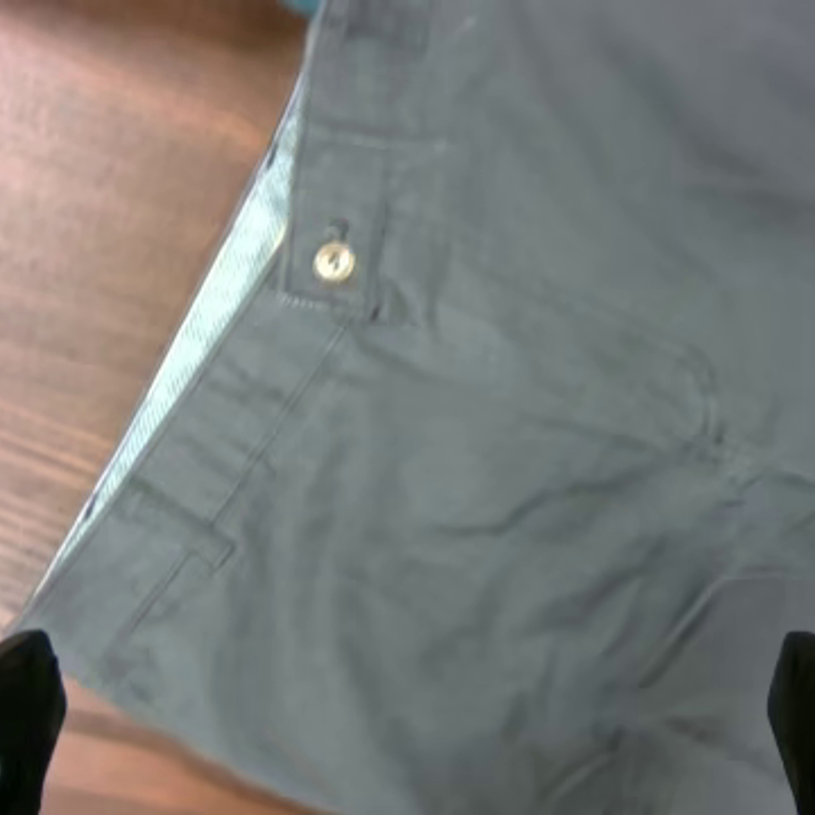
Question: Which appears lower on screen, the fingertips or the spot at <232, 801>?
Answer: The spot at <232, 801> is lower in the image.

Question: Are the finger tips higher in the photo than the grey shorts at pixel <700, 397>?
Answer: No.

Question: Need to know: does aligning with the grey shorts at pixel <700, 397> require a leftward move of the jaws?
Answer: no

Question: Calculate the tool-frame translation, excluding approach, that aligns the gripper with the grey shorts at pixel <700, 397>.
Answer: Move 12.6 centimetres right and 6.9 centimetres down.

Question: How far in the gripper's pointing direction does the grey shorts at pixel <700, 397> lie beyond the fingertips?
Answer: I'd say 23.1 centimetres.

